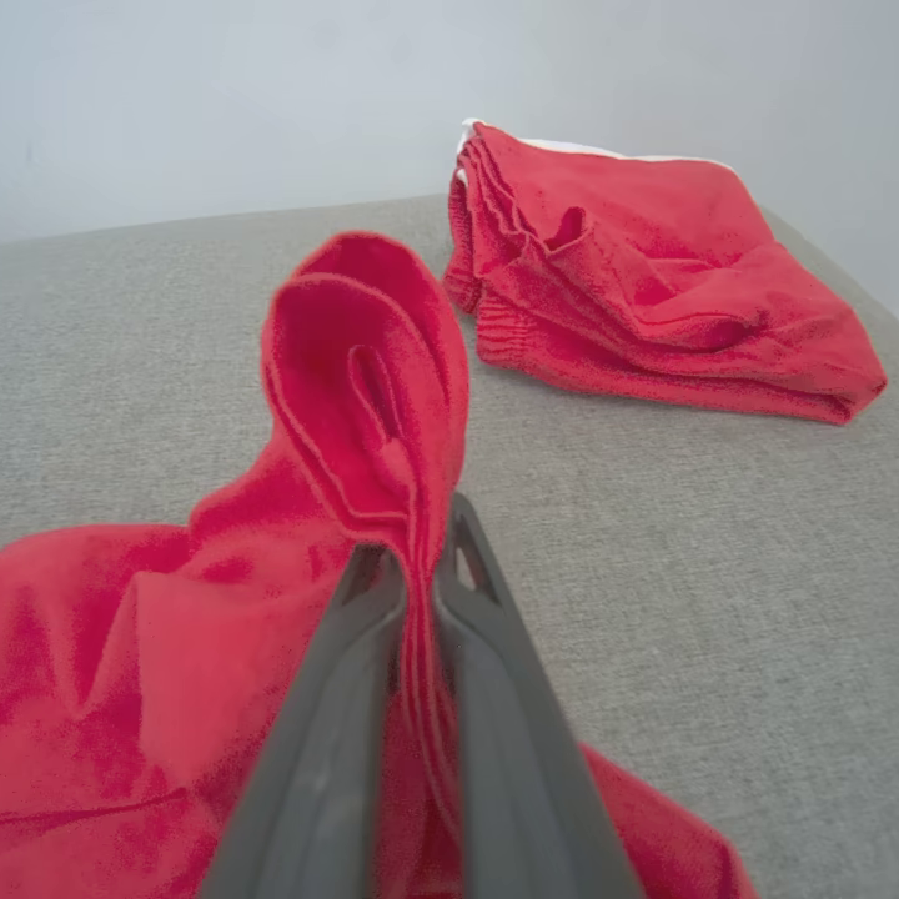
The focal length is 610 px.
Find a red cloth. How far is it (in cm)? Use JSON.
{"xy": [638, 295], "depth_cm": 20.9}
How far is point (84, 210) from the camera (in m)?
0.483
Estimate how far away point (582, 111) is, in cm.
48.0
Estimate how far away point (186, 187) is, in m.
0.482
